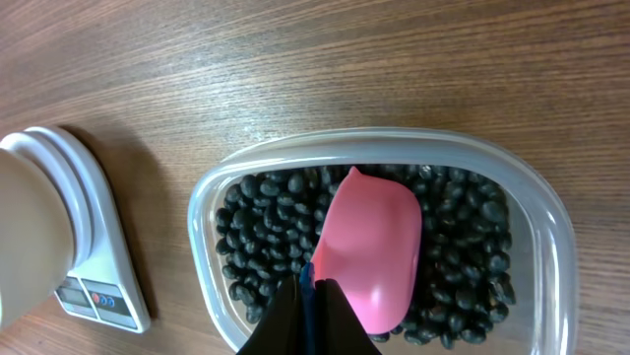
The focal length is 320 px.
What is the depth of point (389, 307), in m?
0.133
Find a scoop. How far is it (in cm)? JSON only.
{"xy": [368, 246], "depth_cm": 13.0}
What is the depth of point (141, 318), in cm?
31.9
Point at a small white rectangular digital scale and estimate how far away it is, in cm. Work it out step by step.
Location: (99, 295)
Opposite edges: (42, 127), (112, 326)
Size in pixels = √((112 − 42)² + (326 − 127)²) = 211 px
True size ≈ 21.6 cm
Depth = focal length × true size / size in pixels = 320 × 21.6 / 211 = 32.8 cm
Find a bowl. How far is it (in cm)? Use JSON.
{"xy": [320, 146], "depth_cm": 12.5}
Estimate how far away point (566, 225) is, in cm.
9.7
